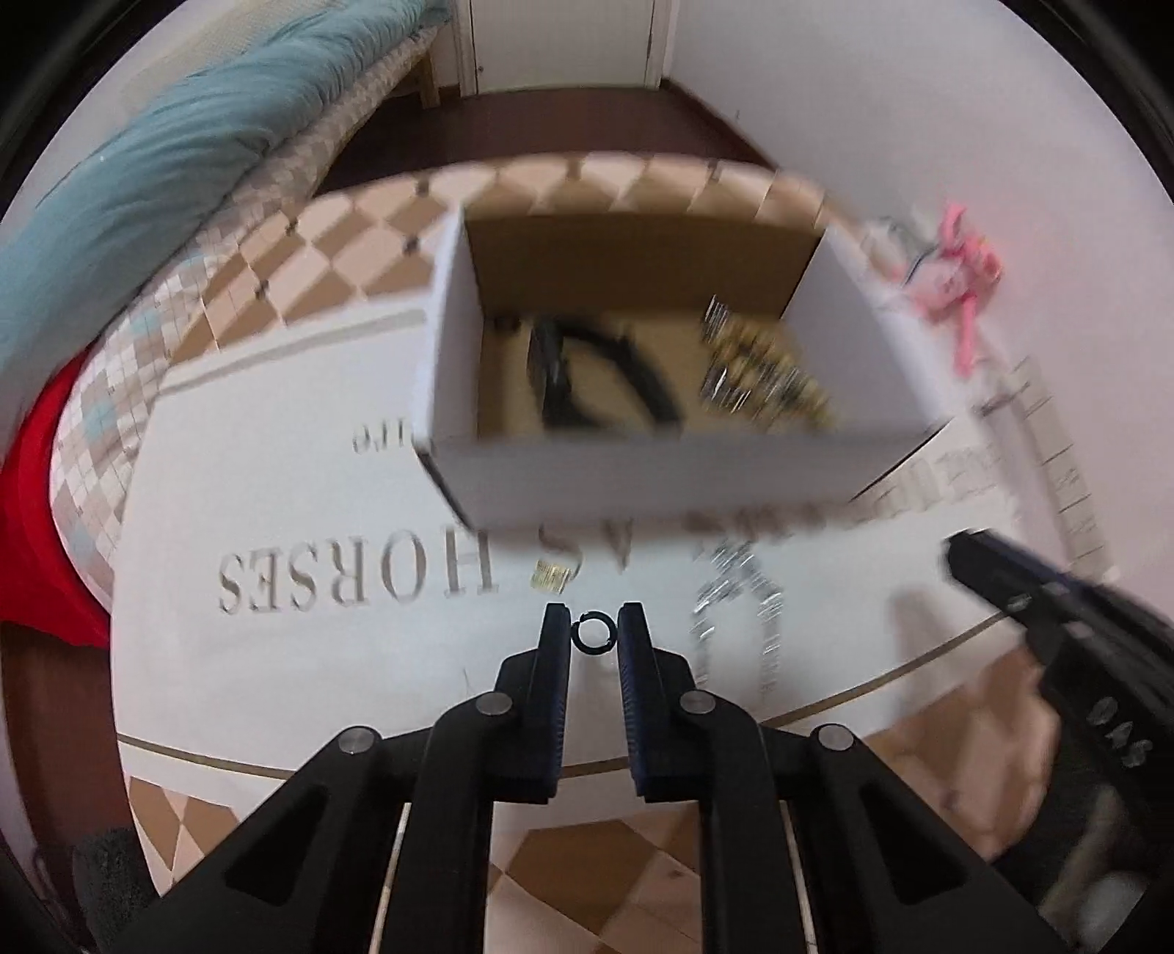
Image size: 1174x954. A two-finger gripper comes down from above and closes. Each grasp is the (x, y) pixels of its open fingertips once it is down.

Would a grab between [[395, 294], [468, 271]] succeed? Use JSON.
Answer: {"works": false, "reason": "finger_hits_object"}

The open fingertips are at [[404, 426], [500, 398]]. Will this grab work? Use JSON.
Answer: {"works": true}

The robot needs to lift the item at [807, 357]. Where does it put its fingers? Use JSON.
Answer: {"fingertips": [[714, 427], [757, 527]]}

